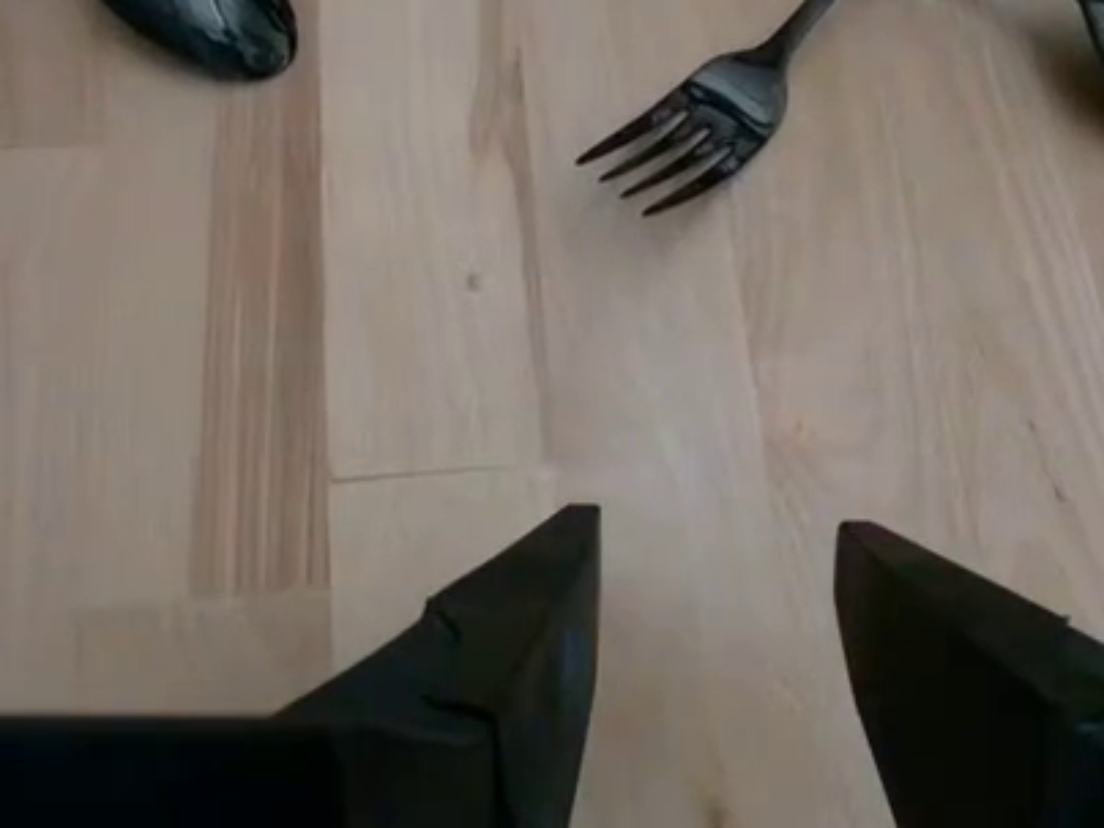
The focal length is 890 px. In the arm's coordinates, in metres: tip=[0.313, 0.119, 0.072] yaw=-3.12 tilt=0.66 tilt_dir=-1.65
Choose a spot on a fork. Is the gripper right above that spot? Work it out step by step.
Fork: at (692, 116)
Spot straight below the gripper: (659, 578)
Gap right in the picture ≈ 0.006 m
Gap up in the picture ≈ 0.106 m
Picture right, in the arm's axes = (cos(yaw), sin(yaw)) = (cos(-3.12), sin(-3.12)) = (-1.000, -0.022)
Picture up, in the arm's axes = (-sin(yaw), cos(yaw)) = (0.022, -1.000)
Move = gap right · picture right + gap up · picture up = 0.006 · (-1.000, -0.022) + 0.106 · (0.022, -1.000) = (-0.004, -0.106) m
Goal = tip + move = (0.313, 0.119) + (-0.004, -0.106) = (0.309, 0.013) m
Distance to move = √((-0.004)² + (-0.106)²) = 0.106 m
Lined up (within 0.02 m)? 0.106 ≥ 0.02, so no
